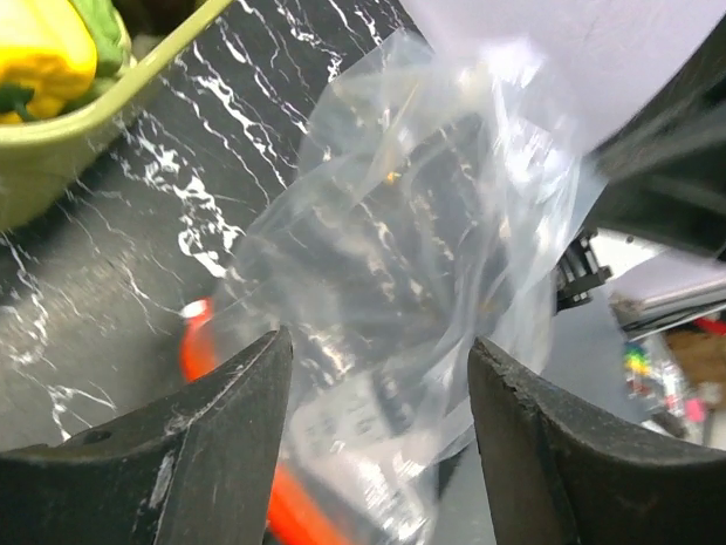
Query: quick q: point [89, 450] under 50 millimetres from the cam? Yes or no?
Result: No.
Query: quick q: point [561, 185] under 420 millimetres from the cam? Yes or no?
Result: Yes.
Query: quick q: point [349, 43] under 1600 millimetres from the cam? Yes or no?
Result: Yes.
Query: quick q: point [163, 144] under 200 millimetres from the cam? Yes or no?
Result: No.
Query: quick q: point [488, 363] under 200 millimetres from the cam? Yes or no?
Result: Yes.
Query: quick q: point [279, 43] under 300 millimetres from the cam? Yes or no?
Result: No.
